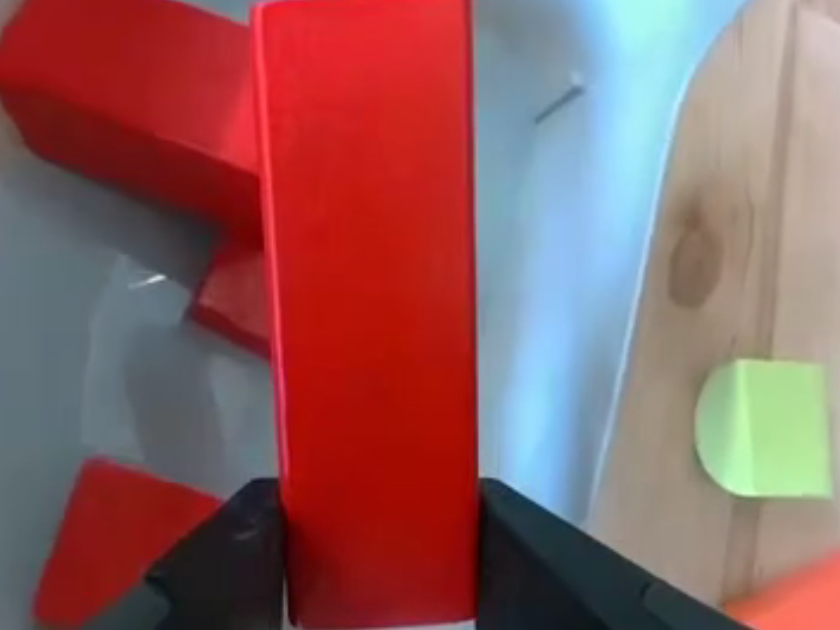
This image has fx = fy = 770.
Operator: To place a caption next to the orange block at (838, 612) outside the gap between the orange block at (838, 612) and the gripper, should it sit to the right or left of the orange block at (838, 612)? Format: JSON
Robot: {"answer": "right"}
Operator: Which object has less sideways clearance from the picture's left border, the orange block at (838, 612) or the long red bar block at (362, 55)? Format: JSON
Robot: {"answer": "the long red bar block"}
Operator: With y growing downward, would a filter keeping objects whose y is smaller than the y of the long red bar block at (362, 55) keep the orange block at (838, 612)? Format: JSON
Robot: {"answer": "no"}
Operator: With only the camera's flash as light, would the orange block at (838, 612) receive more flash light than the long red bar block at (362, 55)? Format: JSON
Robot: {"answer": "no"}
